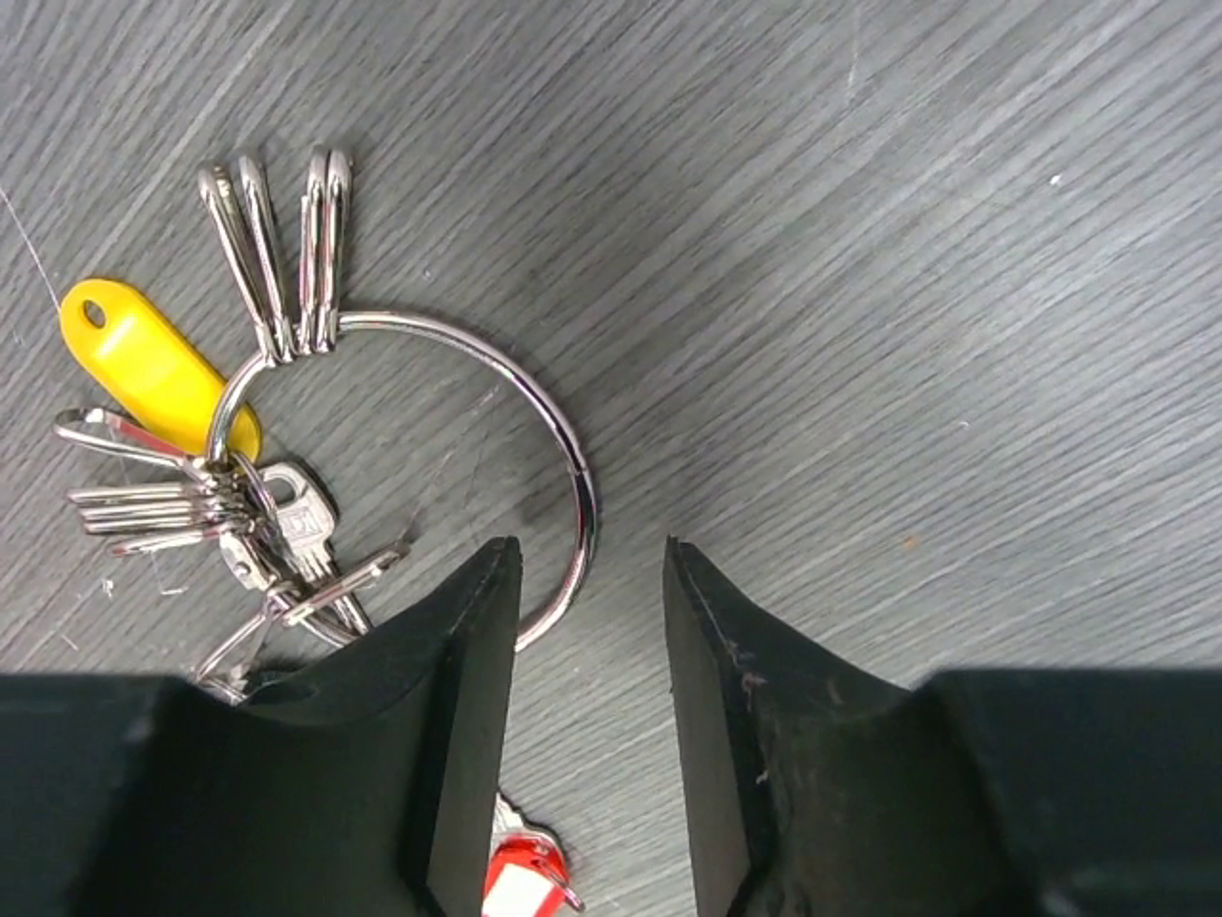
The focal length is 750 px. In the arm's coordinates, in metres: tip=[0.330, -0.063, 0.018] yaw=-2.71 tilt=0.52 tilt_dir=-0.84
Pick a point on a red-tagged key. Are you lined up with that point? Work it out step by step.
Red-tagged key: at (527, 870)
Spot straight below the gripper: (596, 539)
Error right in the picture ≈ -0.019 m
Error up in the picture ≈ -0.100 m
Picture right, in the arm's axes = (cos(yaw), sin(yaw)) = (cos(-2.71), sin(-2.71)) = (-0.908, -0.418)
Picture up, in the arm's axes = (-sin(yaw), cos(yaw)) = (0.418, -0.908)
Move = error right · picture right + error up · picture up = -0.019 · (-0.908, -0.418) + (-0.100) · (0.418, -0.908) = (-0.025, 0.099) m
Target = tip + move = (0.330, -0.063) + (-0.025, 0.099) = (0.305, 0.036) m
Distance to move = √((-0.025)² + 0.099²) = 0.102 m
Lined up (within 0.02 m)? 0.102 ≥ 0.02, so no
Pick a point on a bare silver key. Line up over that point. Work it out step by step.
Bare silver key: at (308, 514)
Spot straight below the gripper: (596, 539)
Error right in the picture ≈ -0.064 m
Error up in the picture ≈ 0.001 m
Picture right, in the arm's axes = (cos(yaw), sin(yaw)) = (cos(-2.71), sin(-2.71)) = (-0.908, -0.418)
Picture up, in the arm's axes = (-sin(yaw), cos(yaw)) = (0.418, -0.908)
Move = error right · picture right + error up · picture up = -0.064 · (-0.908, -0.418) + 0.001 · (0.418, -0.908) = (0.059, 0.026) m
Target = tip + move = (0.330, -0.063) + (0.059, 0.026) = (0.389, -0.037) m
Distance to move = √(0.059² + 0.026²) = 0.064 m
Already lined up (within 0.02 m)? 0.064 ≥ 0.02, so no
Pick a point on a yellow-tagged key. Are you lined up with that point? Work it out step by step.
Yellow-tagged key: at (117, 333)
Spot straight below the gripper: (596, 539)
Error right in the picture ≈ -0.097 m
Error up in the picture ≈ 0.041 m
Picture right, in the arm's axes = (cos(yaw), sin(yaw)) = (cos(-2.71), sin(-2.71)) = (-0.908, -0.418)
Picture up, in the arm's axes = (-sin(yaw), cos(yaw)) = (0.418, -0.908)
Move = error right · picture right + error up · picture up = -0.097 · (-0.908, -0.418) + 0.041 · (0.418, -0.908) = (0.105, 0.003) m
Target = tip + move = (0.330, -0.063) + (0.105, 0.003) = (0.435, -0.060) m
Distance to move = √(0.105² + 0.003²) = 0.105 m
Lined up (within 0.02 m)? 0.105 ≥ 0.02, so no
